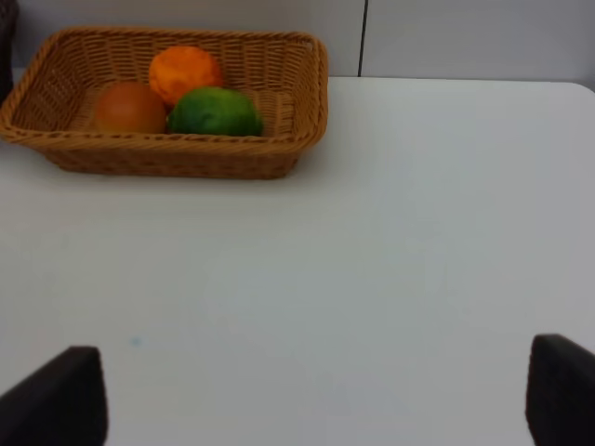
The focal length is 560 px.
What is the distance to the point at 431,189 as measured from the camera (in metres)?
0.549

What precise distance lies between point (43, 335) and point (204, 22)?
1.241 ft

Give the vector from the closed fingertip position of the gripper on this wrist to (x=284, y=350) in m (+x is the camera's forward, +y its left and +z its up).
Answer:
(0.308, 0.014, -0.065)

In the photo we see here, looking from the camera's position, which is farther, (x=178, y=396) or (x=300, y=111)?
(x=300, y=111)

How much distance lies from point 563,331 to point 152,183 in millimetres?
385

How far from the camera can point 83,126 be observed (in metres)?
0.598

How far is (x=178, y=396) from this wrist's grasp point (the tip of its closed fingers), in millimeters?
311

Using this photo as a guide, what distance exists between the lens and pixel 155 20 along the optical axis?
0.634m

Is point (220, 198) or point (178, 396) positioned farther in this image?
point (220, 198)

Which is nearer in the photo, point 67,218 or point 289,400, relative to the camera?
point 289,400

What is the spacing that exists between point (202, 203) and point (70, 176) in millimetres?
137

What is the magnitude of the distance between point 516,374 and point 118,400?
0.286 metres

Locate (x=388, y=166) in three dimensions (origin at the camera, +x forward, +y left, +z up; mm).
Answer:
(571, -89, 59)

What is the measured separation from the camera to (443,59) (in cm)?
65.7

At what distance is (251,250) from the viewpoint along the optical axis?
495 millimetres

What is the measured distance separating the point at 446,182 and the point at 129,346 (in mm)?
328

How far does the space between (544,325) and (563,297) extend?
3.5 cm

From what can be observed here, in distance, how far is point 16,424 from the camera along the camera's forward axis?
0.286 feet

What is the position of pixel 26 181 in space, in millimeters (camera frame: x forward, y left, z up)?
(552, 263, 42)

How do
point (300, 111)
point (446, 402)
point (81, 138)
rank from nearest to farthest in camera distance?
1. point (446, 402)
2. point (81, 138)
3. point (300, 111)

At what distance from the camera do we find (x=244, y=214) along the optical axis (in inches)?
20.69

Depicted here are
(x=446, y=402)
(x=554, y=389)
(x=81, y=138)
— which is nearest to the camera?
(x=554, y=389)

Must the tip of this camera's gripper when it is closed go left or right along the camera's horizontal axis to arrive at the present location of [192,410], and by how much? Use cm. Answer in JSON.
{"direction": "left", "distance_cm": 7.7}

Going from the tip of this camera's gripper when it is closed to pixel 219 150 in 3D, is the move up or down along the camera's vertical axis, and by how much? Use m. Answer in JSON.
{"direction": "up", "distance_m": 0.094}

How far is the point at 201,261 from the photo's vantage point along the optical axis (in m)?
0.487

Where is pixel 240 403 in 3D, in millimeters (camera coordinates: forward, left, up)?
(400, 42, -126)

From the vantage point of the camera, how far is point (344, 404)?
40.0 centimetres
